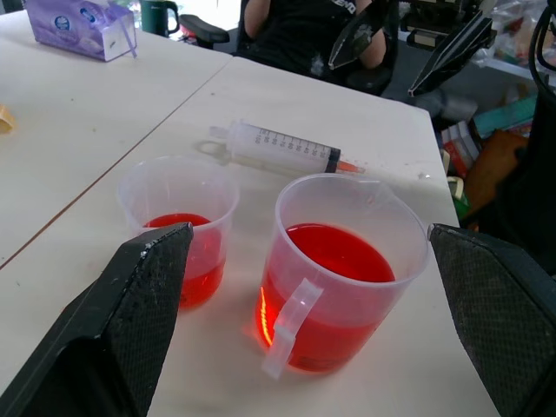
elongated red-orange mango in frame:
no
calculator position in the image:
not in the image
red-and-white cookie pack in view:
no
